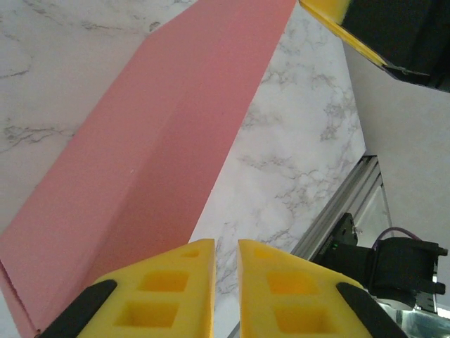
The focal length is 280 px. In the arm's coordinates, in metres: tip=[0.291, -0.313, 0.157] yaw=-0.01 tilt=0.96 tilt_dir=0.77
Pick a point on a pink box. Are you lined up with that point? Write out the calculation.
Pink box: at (121, 198)
Going straight down, the gripper lands at: (85, 220)
Gap right in the image ≈ -0.028 m (as if seen from straight overhead; perspective puts the point's pixel right of the landing spot)
Gap up in the image ≈ 0.019 m
Image right, in the arm's axes = (cos(yaw), sin(yaw)) = (cos(-0.01), sin(-0.01)) = (1.000, -0.010)
Image up, in the arm's axes = (-sin(yaw), cos(yaw)) = (0.010, 1.000)
Move = gap right · image right + gap up · image up = -0.028 · (1.000, -0.010) + 0.019 · (0.010, 1.000) = (-0.028, 0.019) m
New position = tip + move = (0.291, -0.313) + (-0.028, 0.019) = (0.263, -0.294) m
Length of the move = √((-0.028)² + 0.019²) = 0.034 m
Lined up (within 0.02 m)? 0.034 ≥ 0.02, so no
